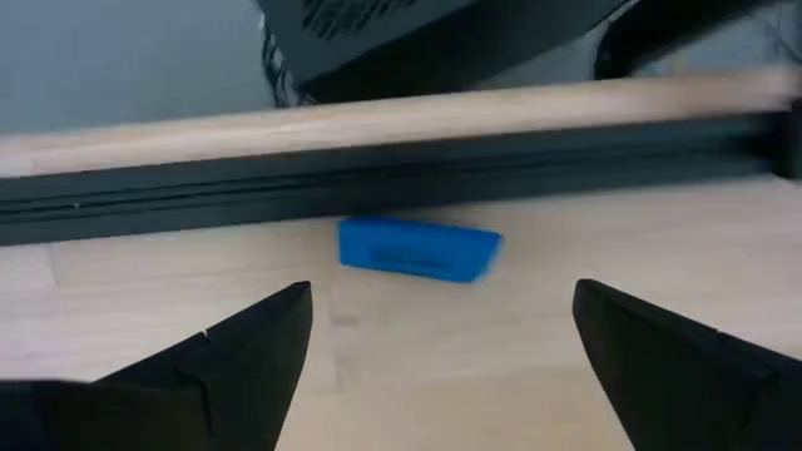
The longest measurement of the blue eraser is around 2.0 in.
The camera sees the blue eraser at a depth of 5.0 in.
